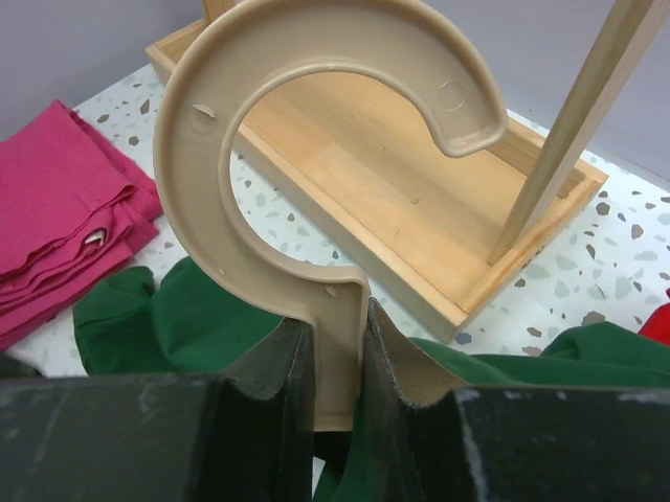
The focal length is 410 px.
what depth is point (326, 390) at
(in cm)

12.2 centimetres

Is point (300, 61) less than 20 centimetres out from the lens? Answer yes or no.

yes

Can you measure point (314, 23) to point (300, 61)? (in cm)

0.8 centimetres

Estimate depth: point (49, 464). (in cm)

3.0 centimetres

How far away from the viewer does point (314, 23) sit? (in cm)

8.6 centimetres

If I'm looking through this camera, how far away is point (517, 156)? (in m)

0.473 metres

